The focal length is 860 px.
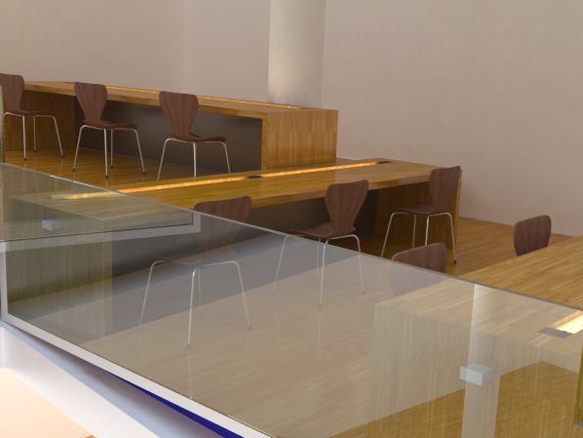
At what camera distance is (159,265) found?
3.57 metres

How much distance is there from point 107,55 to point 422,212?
4684 millimetres

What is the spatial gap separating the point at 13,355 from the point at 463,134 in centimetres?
461

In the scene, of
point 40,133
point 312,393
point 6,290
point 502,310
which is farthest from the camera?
point 40,133

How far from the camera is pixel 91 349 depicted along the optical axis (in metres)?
4.02

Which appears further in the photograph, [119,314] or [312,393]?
[119,314]

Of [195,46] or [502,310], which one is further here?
[195,46]

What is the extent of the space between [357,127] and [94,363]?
499 centimetres

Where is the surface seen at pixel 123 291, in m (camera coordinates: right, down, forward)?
(-0.72, 0.31, 3.78)

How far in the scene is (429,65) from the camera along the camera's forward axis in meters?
7.88

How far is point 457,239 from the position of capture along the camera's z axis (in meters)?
6.81

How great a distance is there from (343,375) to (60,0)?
6865 mm

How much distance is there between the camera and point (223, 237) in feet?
10.7

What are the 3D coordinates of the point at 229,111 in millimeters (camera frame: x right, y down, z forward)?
(-421, -737, 6066)

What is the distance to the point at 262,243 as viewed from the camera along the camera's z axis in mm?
3104

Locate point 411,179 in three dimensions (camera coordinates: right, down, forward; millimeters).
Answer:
(820, -266, 5855)

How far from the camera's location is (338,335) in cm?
288

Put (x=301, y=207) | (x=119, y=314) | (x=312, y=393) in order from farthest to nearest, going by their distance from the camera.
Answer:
1. (x=301, y=207)
2. (x=119, y=314)
3. (x=312, y=393)

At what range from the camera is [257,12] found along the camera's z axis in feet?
30.1

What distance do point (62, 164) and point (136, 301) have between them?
387 cm

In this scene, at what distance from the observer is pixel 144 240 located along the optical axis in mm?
3622

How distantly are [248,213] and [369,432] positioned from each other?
1.70 meters
